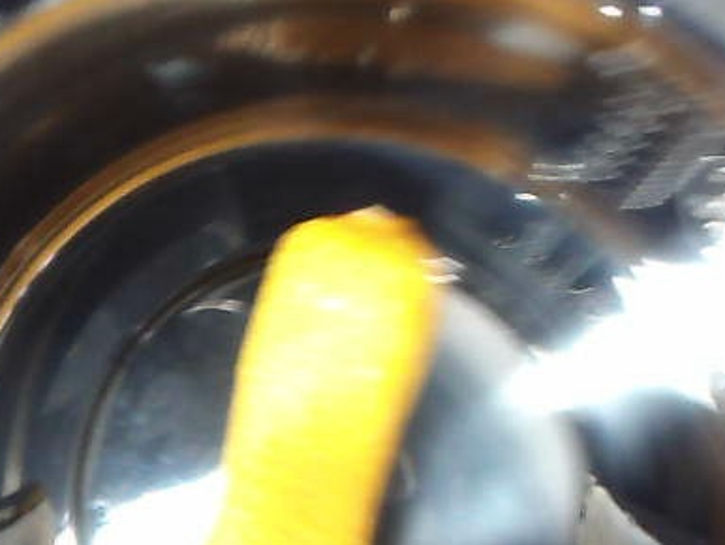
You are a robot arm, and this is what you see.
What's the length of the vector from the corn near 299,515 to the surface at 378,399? 2.9 centimeters
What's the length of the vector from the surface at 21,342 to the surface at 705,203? 16.8 centimeters
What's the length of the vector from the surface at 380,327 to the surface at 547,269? 6.4 centimeters
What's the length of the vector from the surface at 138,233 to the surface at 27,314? 3.6 centimeters
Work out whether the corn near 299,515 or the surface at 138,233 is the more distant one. the surface at 138,233
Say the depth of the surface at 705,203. 18.5 centimeters
